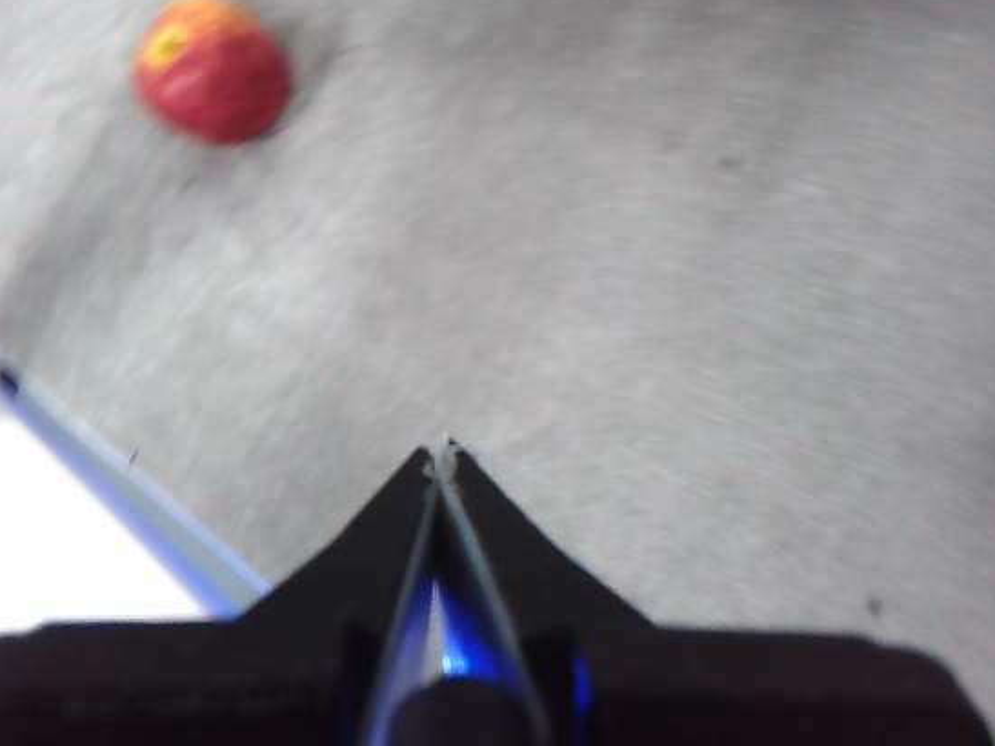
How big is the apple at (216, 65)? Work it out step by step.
Actual size: about 7.1 cm
Opposite edges: (178, 131), (249, 12)
Size in pixels = sqrt((249 - 178)^2 + (131 - 12)^2) = 139 px
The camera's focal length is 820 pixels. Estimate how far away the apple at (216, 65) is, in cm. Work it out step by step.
Depth = focal length * actual size / size in pixels = 820 * 7.1 / 139 = 41.9 cm
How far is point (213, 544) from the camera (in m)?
0.399
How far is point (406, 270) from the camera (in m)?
0.386
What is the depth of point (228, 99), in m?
0.414
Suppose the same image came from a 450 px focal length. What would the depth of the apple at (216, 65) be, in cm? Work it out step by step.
Depth = focal length * actual size / size in pixels = 450 * 7.1 / 139 = 23.0 cm
